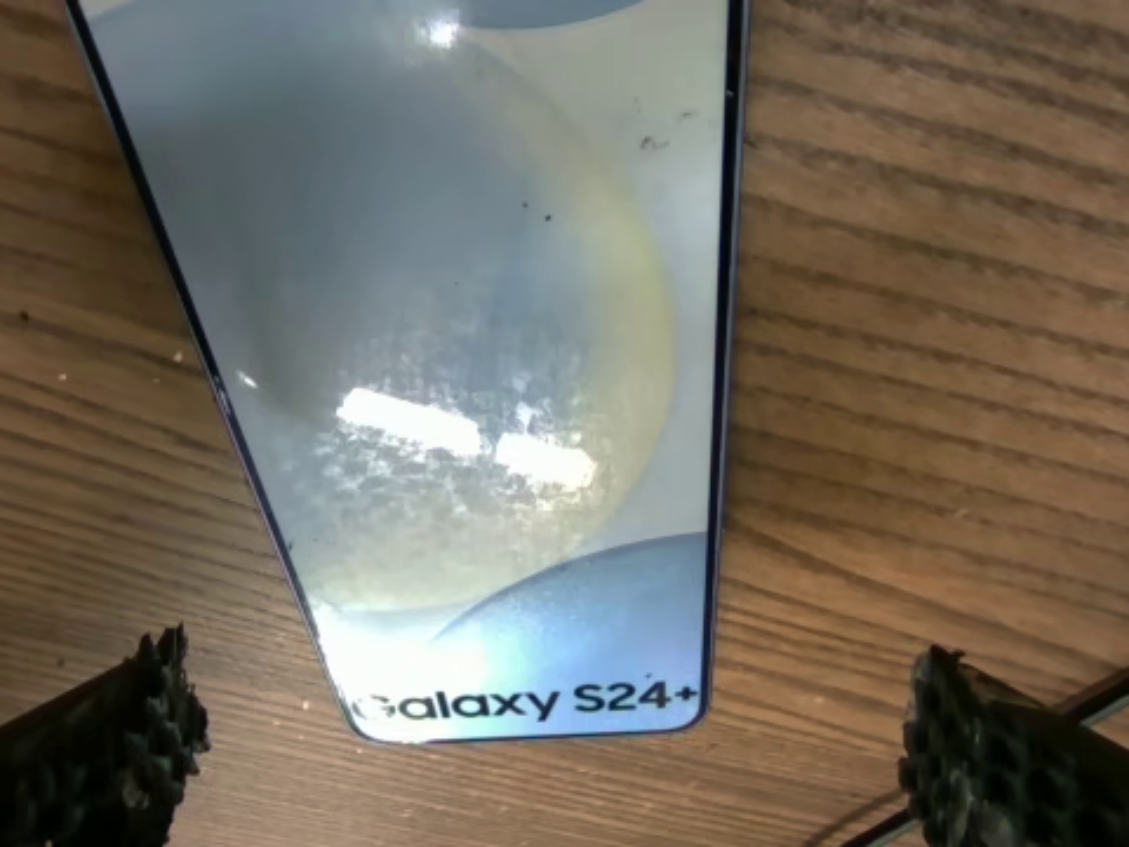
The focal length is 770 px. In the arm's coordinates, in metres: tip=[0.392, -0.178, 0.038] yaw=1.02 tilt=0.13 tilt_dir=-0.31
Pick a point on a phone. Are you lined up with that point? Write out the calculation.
Phone: pixel (438, 168)
Going straight down, the gripper lands at: (545, 508)
Gap right in the image ≈ -0.014 m
Gap up in the image ≈ 0.055 m
Image right, in the arm's axes = (cos(yaw), sin(yaw)) = (cos(1.02), sin(1.02)) = (0.523, 0.852)
Image up, in the arm's axes = (-sin(yaw), cos(yaw)) = (-0.852, 0.523)
Move = gap right × image right + gap up × image up = -0.014 × (0.523, 0.852) + 0.055 × (-0.852, 0.523) = (-0.054, 0.017) m
New position = tip + move = (0.392, -0.178) + (-0.054, 0.017) = (0.338, -0.161) m
Length of the move = √((-0.054)² + 0.017²) = 0.057 m
Lined up (within 0.02 m)? 0.057 ≥ 0.02, so no
